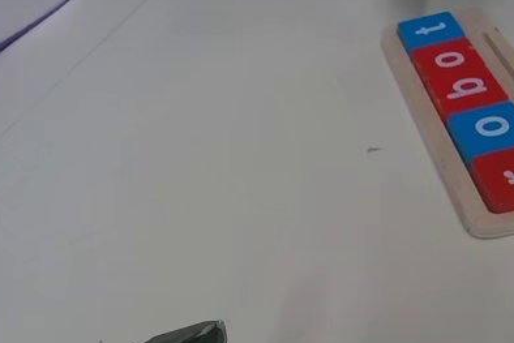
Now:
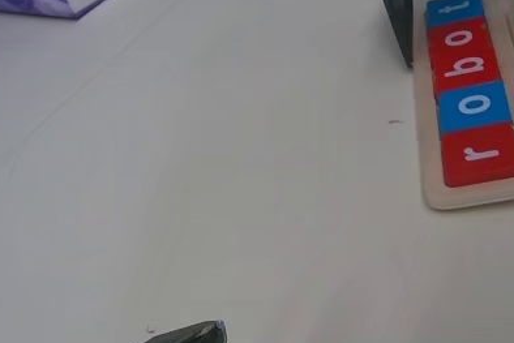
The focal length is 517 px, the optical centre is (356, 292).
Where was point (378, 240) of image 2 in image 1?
[418, 283]
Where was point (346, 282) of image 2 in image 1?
[392, 337]
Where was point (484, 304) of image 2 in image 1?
out of view
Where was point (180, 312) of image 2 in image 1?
out of view
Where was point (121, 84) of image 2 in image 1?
[68, 120]
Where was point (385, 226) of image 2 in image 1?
[422, 266]
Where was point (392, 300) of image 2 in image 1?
out of view
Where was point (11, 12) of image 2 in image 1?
out of view
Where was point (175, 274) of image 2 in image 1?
hidden
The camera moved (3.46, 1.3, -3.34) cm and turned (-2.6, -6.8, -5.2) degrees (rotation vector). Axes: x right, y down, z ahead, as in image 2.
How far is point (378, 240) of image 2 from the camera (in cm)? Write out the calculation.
Match in image 1: (418, 283)
Lens distortion: small
Corrected for the turn = (418, 283) rotated by (2.6, 6.8, 5.2) degrees = (483, 268)
Parallax in x = 483 − 378 = 105 px
Pixels from centre = 483 − 356 = 127 px
Depth = (focal length × move right − pixels from centre × move ahead) ÷ parallax = (517 × 3.46 − 127 × (-3.34)) ÷ 105 = (1788.82 − (-424.18)) ÷ 105 = 2213 ÷ 105 = 21.1 cm
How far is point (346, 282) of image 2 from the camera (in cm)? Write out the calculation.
Match in image 1: (392, 337)
Lens distortion: small
Corrected for the turn = (392, 337) rotated by (2.6, 6.8, 5.2) degrees = (451, 320)
Parallax in x = 451 − 346 = 105 px
Pixels from centre = 451 − 356 = 95 px
Depth = (focal length × move right − pixels from centre × move ahead) ÷ parallax = (517 × 3.46 − 95 × (-3.34)) ÷ 105 = (1788.82 − (-317.3)) ÷ 105 = 2106.12 ÷ 105 = 20.1 cm
